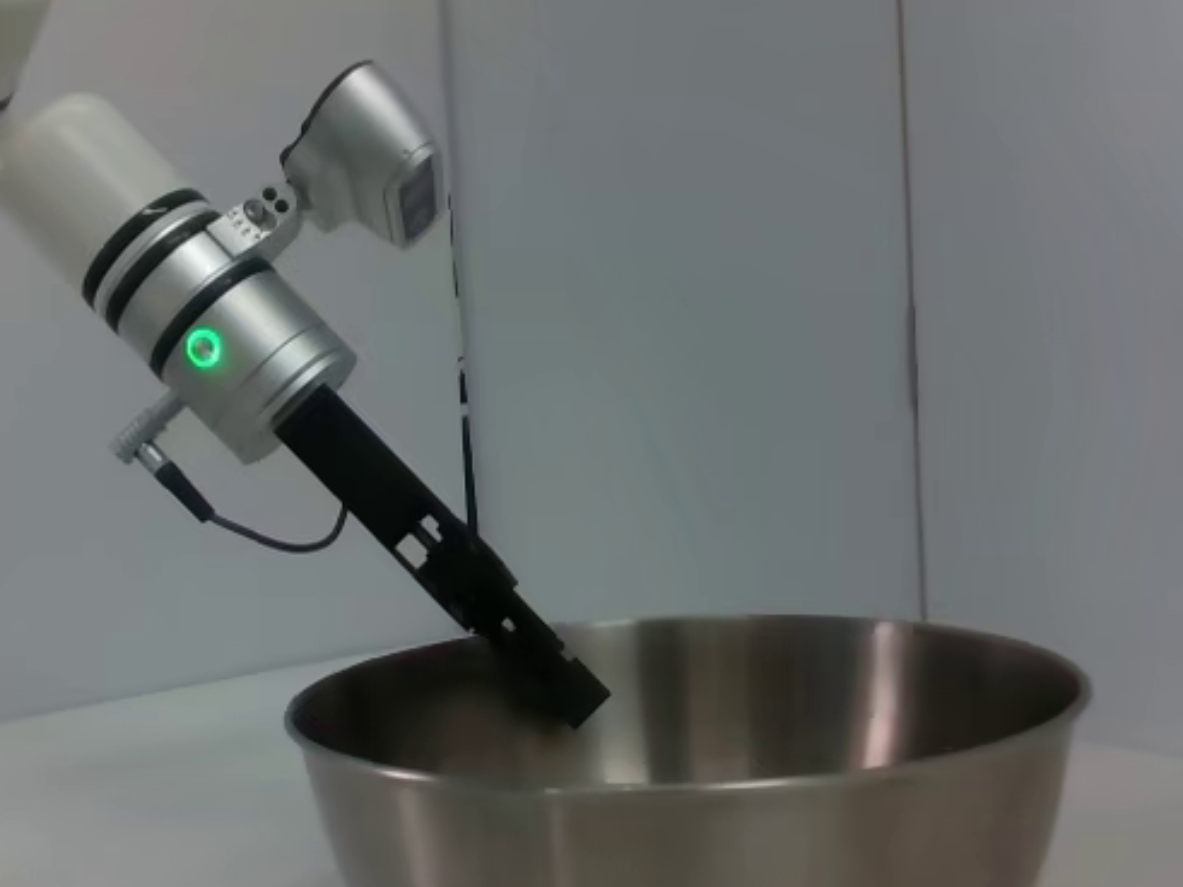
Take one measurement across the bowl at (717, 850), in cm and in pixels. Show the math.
Real size ~ 17.4 cm
Edges: (339, 860), (1050, 842)
Apparent size = sqrt((1050 - 339)**2 + (860 - 842)**2) = 711 px
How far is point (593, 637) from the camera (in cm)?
50.5
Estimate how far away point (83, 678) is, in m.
0.90
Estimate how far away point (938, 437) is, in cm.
71.1
